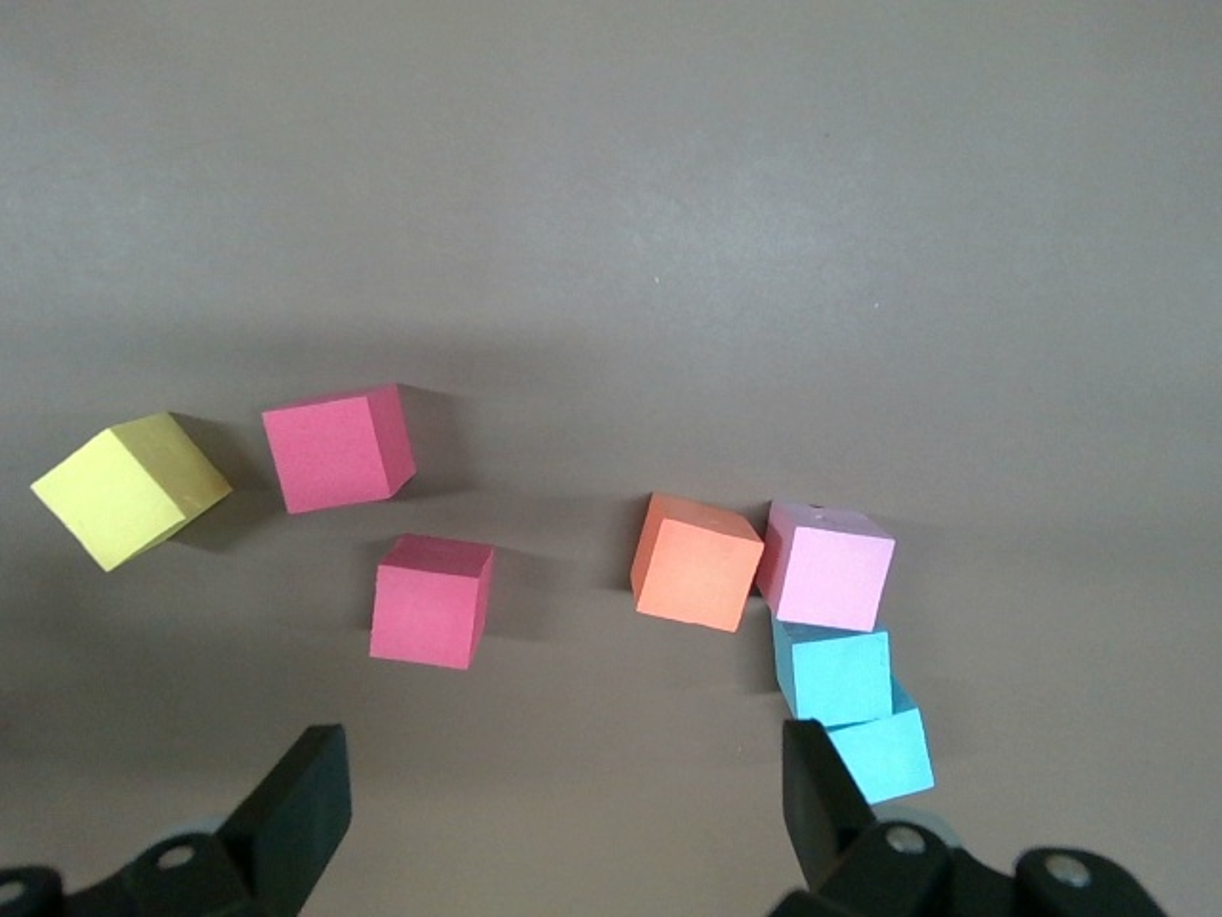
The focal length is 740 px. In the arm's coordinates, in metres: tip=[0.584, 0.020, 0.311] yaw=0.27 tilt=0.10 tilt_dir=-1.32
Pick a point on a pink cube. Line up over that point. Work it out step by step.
Pink cube: at (340, 447)
Going straight down, the gripper lands at: (594, 451)
Error right in the picture ~ -0.139 m
Error up in the picture ~ 0.017 m
Picture right, in the arm's axes = (cos(yaw), sin(yaw)) = (cos(0.27), sin(0.27)) = (0.964, 0.267)
Picture up, in the arm's axes = (-sin(yaw), cos(yaw)) = (-0.267, 0.964)
Move = error right * picture right + error up * picture up = -0.139 * (0.964, 0.267) + 0.017 * (-0.267, 0.964) = (-0.139, -0.021) m
Target = tip + move = (0.584, 0.020) + (-0.139, -0.021) = (0.445, -0.001) m
Distance to move = sqrt((-0.139)**2 + (-0.021)**2) = 0.141 m
Lined up before moving (within 0.02 m)? 0.141 >= 0.02, so no
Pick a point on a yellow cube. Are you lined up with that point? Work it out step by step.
Yellow cube: at (138, 482)
Going straight down, the gripper lands at: (594, 451)
Error right in the picture ~ -0.256 m
Error up in the picture ~ -0.002 m
Picture right, in the arm's axes = (cos(yaw), sin(yaw)) = (cos(0.27), sin(0.27)) = (0.964, 0.267)
Picture up, in the arm's axes = (-sin(yaw), cos(yaw)) = (-0.267, 0.964)
Move = error right * picture right + error up * picture up = -0.256 * (0.964, 0.267) + (-0.002) * (-0.267, 0.964) = (-0.246, -0.070) m
Target = tip + move = (0.584, 0.020) + (-0.246, -0.070) = (0.338, -0.050) m
Distance to move = sqrt((-0.246)**2 + (-0.070)**2) = 0.256 m
Lined up (within 0.02 m)? 0.256 >= 0.02, so no
